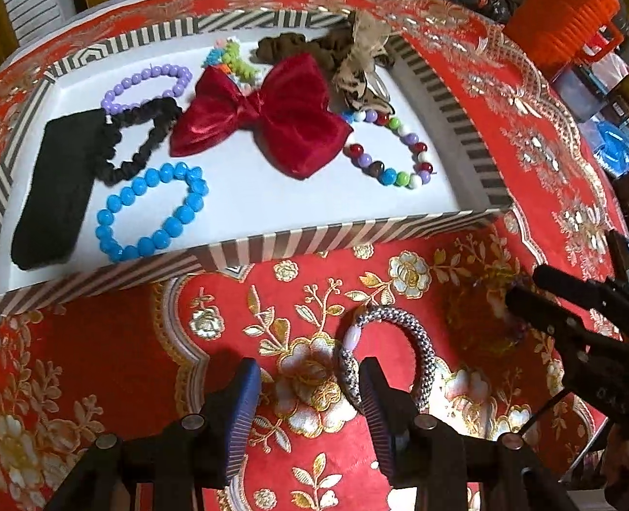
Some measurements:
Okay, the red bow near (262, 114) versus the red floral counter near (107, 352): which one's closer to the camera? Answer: The red floral counter.
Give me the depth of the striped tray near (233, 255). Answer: 0.130 meters.
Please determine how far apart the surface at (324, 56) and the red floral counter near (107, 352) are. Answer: 0.251 meters.
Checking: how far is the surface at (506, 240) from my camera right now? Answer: 0.194 meters.
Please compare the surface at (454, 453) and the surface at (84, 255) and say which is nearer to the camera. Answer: The surface at (454, 453).
